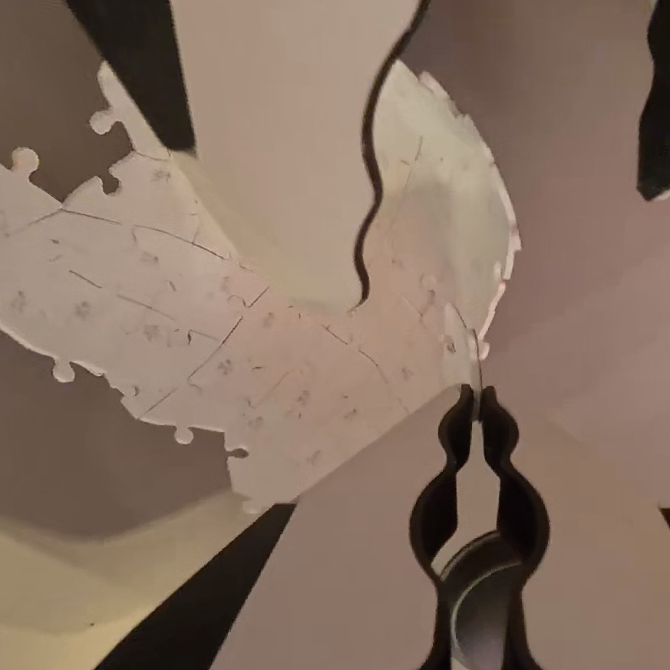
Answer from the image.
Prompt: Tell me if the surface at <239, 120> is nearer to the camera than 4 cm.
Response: No

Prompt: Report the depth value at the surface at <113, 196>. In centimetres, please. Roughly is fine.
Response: 21 cm

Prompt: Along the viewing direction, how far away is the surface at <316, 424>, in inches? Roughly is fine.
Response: 8 in

